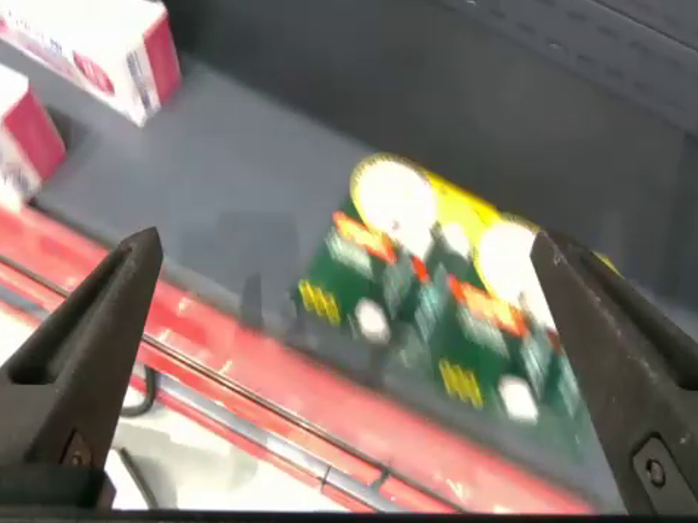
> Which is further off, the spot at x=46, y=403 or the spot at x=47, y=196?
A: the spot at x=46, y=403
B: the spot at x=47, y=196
B
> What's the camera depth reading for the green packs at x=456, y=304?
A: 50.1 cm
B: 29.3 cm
B
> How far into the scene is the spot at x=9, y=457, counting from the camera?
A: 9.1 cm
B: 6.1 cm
B
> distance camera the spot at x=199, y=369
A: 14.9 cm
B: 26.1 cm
B
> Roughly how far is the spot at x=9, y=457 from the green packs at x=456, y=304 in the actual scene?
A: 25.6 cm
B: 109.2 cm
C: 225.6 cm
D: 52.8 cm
A
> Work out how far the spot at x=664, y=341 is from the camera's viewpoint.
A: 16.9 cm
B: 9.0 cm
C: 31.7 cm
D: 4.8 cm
B
